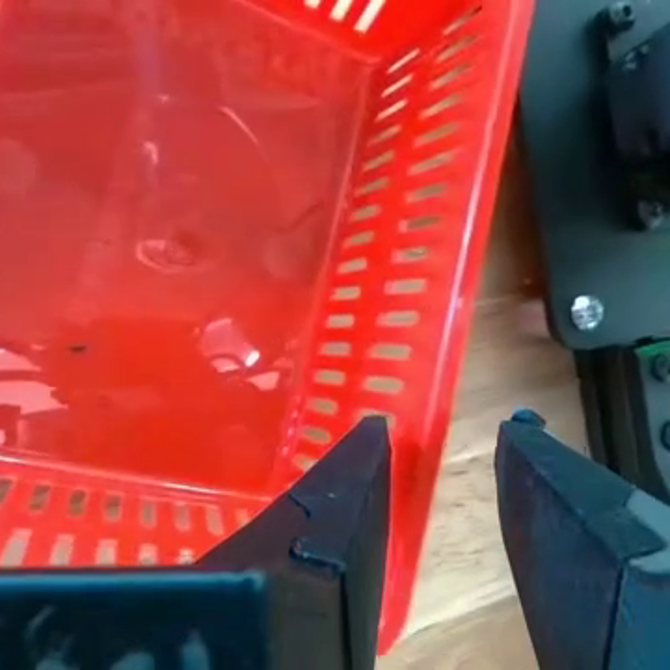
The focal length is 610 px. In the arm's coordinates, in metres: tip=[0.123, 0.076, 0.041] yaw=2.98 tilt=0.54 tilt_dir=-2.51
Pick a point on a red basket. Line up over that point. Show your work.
Red basket: pixel (140, 198)
Going straight down, the gripper lands at: (340, 408)
Offset right in the picture ~ -0.051 m
Offset up in the picture ~ 0.053 m
Picture right, in the arm's axes = (cos(yaw), sin(yaw)) = (cos(2.98), sin(2.98)) = (-0.987, 0.161)
Picture up, in the arm's axes = (-sin(yaw), cos(yaw)) = (-0.161, -0.987)
Move = offset right * picture right + offset up * picture up = -0.051 * (-0.987, 0.161) + 0.053 * (-0.161, -0.987) = (0.042, -0.061) m
Target = tip + move = (0.123, 0.076) + (0.042, -0.061) = (0.165, 0.015) m
Length of the move = sqrt(0.042**2 + (-0.061)**2) = 0.074 m
Lined up before moving (within 0.02 m)? 0.074 >= 0.02, so no
